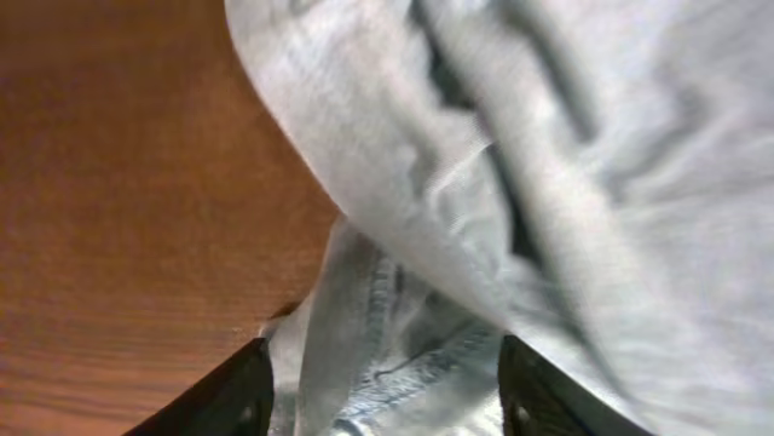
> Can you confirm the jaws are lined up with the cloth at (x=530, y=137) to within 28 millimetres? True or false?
False.
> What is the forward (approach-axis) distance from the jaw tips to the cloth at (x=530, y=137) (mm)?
About 30 millimetres.
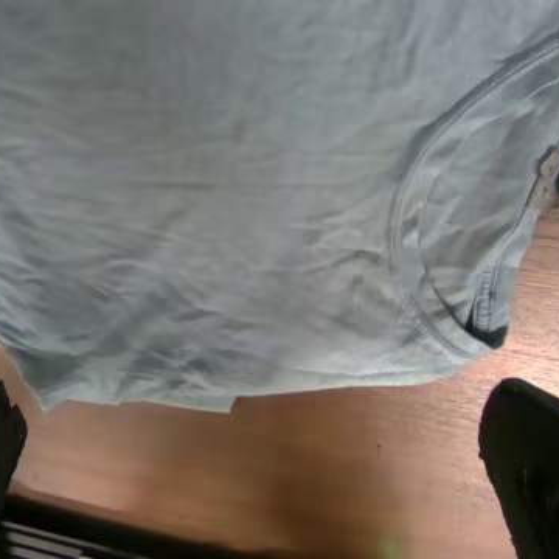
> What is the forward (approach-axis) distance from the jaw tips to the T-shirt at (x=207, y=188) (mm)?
About 226 millimetres.
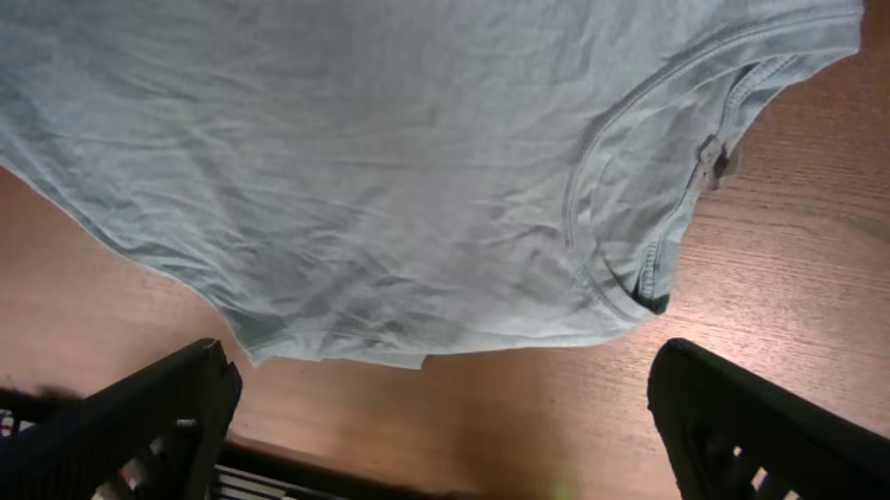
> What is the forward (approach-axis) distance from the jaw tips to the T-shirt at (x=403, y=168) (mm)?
About 226 millimetres.
